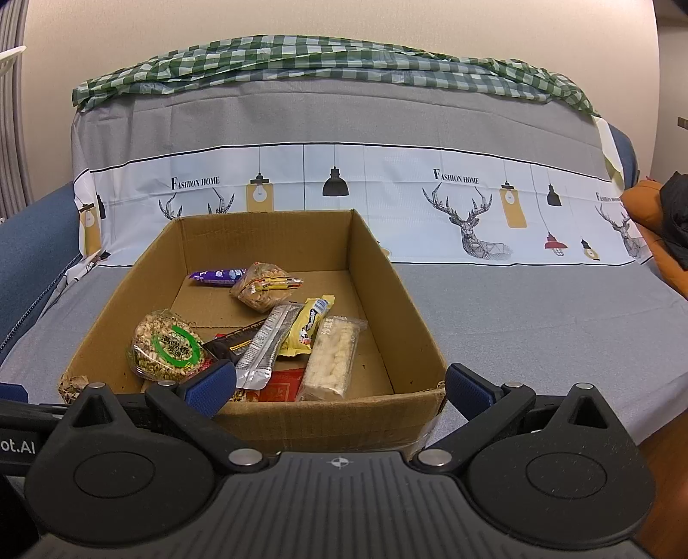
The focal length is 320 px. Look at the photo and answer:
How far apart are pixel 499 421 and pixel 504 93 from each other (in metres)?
0.952

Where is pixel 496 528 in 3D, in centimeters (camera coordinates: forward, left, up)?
(3.5, -2.5, -3.8)

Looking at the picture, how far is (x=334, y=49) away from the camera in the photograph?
2.068ft

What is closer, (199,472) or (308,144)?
(199,472)

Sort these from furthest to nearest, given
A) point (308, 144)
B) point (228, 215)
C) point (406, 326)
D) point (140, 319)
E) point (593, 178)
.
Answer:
point (593, 178) > point (308, 144) > point (228, 215) > point (140, 319) > point (406, 326)

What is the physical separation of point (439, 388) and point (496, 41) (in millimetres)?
1133

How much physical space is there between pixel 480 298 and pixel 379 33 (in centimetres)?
80.1

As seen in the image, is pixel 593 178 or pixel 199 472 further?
pixel 593 178

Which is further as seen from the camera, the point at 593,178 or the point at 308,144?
the point at 593,178

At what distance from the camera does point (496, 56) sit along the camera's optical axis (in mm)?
762

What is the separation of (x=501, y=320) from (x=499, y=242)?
29.9 cm

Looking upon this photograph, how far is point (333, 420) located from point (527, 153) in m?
0.899

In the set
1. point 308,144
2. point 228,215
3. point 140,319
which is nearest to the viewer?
point 140,319

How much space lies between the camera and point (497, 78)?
0.692m

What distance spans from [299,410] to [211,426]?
0.109 m

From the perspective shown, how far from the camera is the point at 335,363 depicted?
0.305 meters

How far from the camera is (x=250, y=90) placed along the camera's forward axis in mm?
615

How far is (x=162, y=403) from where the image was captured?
0.246ft

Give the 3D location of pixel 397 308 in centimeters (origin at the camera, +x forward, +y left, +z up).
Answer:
(30.0, -5.3, -2.0)

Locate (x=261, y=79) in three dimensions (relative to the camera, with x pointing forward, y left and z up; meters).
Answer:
(0.609, 0.182, 0.476)

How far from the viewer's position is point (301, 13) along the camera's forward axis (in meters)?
0.664

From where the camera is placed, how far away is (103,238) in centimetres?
61.0

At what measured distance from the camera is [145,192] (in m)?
0.638
